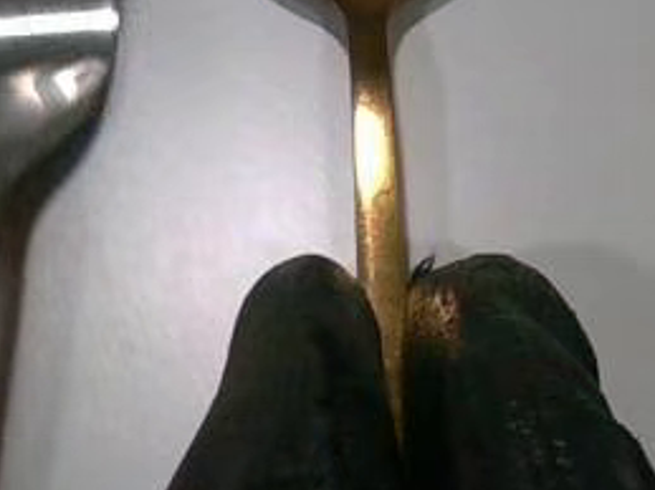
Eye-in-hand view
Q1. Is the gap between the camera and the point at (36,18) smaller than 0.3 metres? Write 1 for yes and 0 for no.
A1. 1

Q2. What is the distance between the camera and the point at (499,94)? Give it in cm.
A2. Maybe 12.3 centimetres.

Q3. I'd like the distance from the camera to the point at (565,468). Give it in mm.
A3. The depth is 66 millimetres.

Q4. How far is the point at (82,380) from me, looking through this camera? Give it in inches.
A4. It's about 4.5 inches away.

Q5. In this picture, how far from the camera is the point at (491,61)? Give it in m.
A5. Looks like 0.125 metres.

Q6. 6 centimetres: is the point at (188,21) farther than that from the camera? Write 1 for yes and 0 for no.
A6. 1

